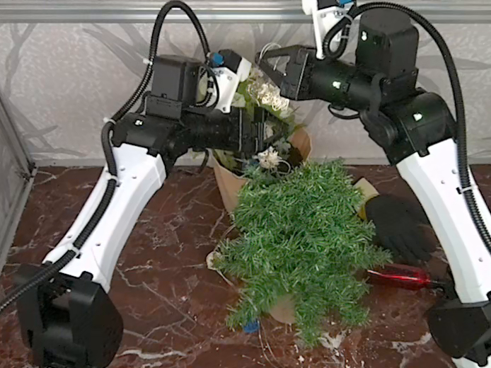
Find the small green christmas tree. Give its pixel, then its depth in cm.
(302, 252), 75.9 cm
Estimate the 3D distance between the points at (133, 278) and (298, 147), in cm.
42.9
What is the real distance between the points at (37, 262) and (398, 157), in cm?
78.5
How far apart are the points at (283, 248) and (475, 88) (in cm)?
65.6
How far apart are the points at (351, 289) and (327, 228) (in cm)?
13.6
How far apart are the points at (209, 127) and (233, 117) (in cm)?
4.1
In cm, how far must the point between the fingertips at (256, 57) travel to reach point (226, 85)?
6.6
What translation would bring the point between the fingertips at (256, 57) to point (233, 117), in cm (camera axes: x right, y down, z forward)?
-3.3, 8.0, 2.2
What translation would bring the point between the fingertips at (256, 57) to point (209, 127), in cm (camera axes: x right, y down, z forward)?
-6.8, 9.7, 0.7
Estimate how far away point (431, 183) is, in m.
0.581
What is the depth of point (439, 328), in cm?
63.0
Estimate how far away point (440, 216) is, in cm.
58.9
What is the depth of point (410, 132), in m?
0.580
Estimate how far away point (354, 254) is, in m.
0.771
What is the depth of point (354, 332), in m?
0.965
